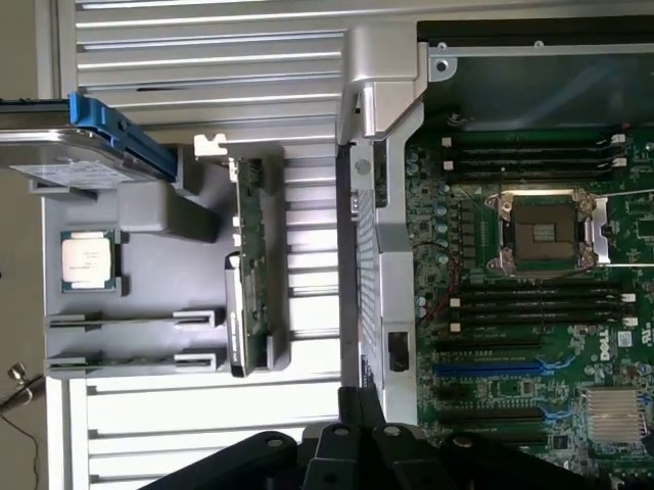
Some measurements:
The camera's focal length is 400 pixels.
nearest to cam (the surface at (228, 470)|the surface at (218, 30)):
The surface at (228, 470)
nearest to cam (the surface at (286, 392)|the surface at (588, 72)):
The surface at (588, 72)
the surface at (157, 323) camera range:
0.359 m
